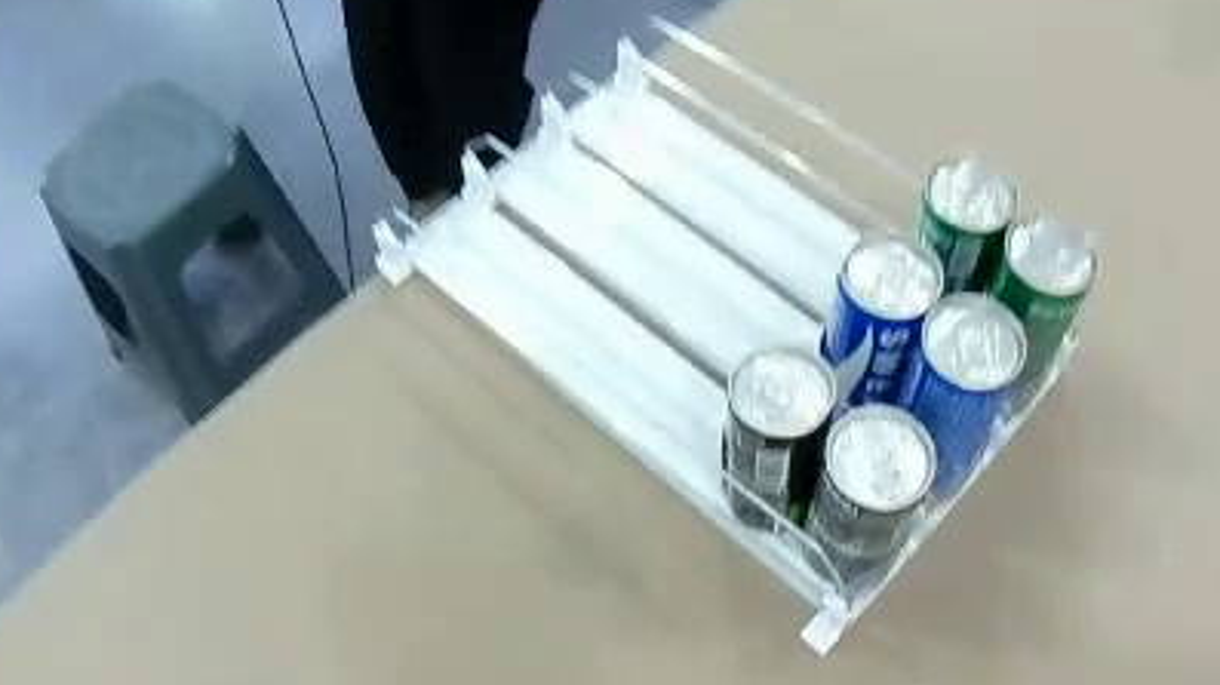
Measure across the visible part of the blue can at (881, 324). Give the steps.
True span ~ 4.6 cm
Opposite edges: (833, 307), (920, 339)
Span in the image = sqrt((920 - 833)**2 + (339 - 307)**2) = 93 px
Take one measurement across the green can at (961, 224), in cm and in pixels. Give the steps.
True span ~ 4.2 cm
Opposite edges: (924, 215), (1002, 235)
Span in the image = sqrt((1002 - 924)**2 + (235 - 215)**2) = 81 px
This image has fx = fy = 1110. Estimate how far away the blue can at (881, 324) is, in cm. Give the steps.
Distance from the camera = focal length * true span / span in the image = 1110 * 4.6 / 93 = 54.9 cm
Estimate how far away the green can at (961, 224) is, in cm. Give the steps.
Distance from the camera = focal length * true span / span in the image = 1110 * 4.2 / 81 = 57.6 cm
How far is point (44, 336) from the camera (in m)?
1.809
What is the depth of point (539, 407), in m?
0.664
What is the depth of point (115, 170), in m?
1.445
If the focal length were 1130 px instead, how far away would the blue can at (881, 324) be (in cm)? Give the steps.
Distance from the camera = focal length * true span / span in the image = 1130 * 4.6 / 93 = 55.9 cm
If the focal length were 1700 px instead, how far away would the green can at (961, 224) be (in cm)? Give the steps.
Distance from the camera = focal length * true span / span in the image = 1700 * 4.2 / 81 = 88.1 cm
